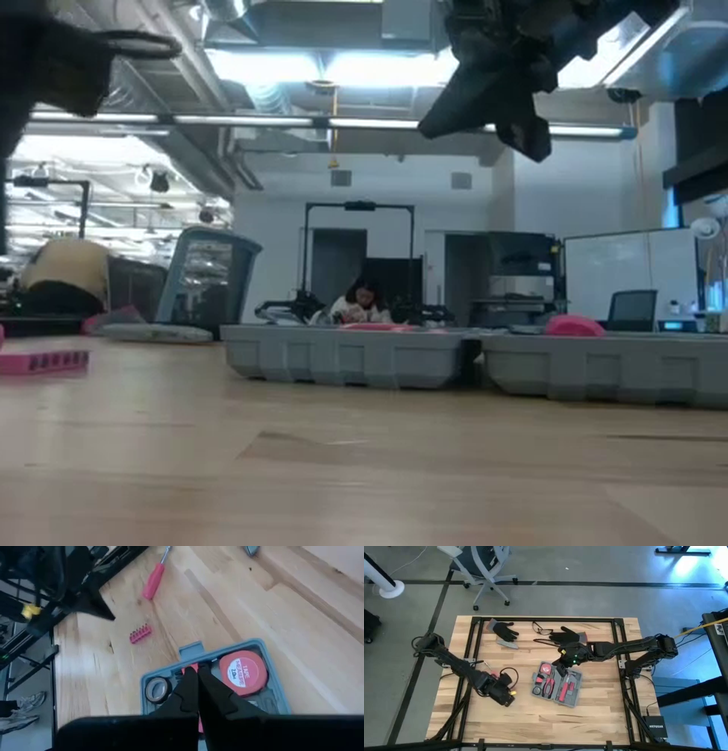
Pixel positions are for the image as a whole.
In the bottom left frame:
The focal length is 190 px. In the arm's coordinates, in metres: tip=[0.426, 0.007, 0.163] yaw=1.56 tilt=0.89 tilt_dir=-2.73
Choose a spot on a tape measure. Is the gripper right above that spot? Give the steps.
Tape measure: pixel (243, 671)
Spot straight below the gripper: (246, 710)
Offset right in the picture ~ 0.007 m
Offset up in the picture ~ 0.045 m
Picture right, in the arm's axes = (cos(yaw), sin(yaw)) = (cos(1.56), sin(1.56)) = (0.011, 1.000)
Picture up, in the arm's axes = (-sin(yaw), cos(yaw)) = (-1.000, 0.011)
Move = offset right * picture right + offset up * picture up = 0.007 * (0.011, 1.000) + 0.045 * (-1.000, 0.011) = (-0.045, 0.007) m
Target = tip + move = (0.426, 0.007) + (-0.045, 0.007) = (0.381, 0.014) m
Distance to move = sqrt((-0.045)**2 + 0.007**2) = 0.046 m
Lined up (within 0.02 m)? 0.046 >= 0.02, so no
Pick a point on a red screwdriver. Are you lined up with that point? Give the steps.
Red screwdriver: pixel (155, 577)
Spot straight below the gripper: (246, 710)
Offset right in the picture ~ -0.150 m
Offset up in the picture ~ 0.281 m
Picture right, in the arm's axes = (cos(yaw), sin(yaw)) = (cos(1.56), sin(1.56)) = (0.011, 1.000)
Picture up, in the arm's axes = (-sin(yaw), cos(yaw)) = (-1.000, 0.011)
Move = offset right * picture right + offset up * picture up = -0.150 * (0.011, 1.000) + 0.281 * (-1.000, 0.011) = (-0.283, -0.147) m
Target = tip + move = (0.426, 0.007) + (-0.283, -0.147) = (0.143, -0.140) m
Distance to move = sqrt((-0.283)**2 + (-0.147)**2) = 0.319 m
Lined up (within 0.02 m)? 0.319 >= 0.02, so no
